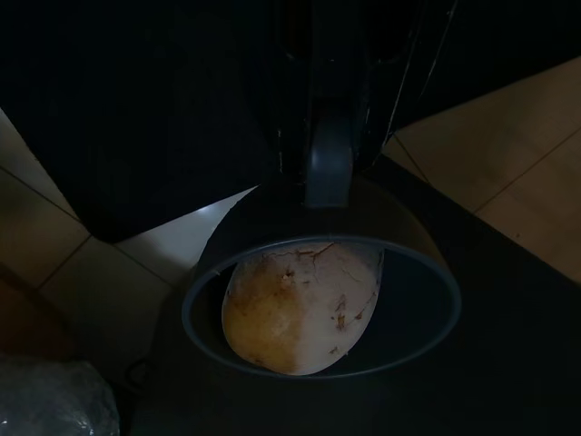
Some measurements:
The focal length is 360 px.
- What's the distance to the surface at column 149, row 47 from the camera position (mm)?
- 577 mm
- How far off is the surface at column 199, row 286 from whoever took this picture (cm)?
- 9 cm
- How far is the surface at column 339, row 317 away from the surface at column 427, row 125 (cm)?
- 74 cm
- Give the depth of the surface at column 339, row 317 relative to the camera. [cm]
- 10 cm
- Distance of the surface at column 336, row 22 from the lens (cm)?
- 6 cm
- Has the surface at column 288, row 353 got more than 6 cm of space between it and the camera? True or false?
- True
